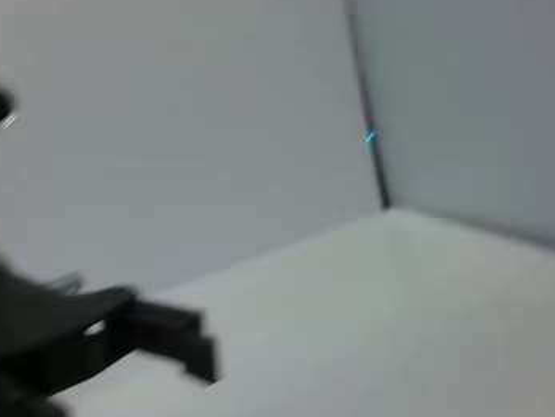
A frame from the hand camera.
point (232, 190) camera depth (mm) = 972
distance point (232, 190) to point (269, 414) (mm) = 350
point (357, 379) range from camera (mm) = 685
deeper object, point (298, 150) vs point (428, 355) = point (298, 150)
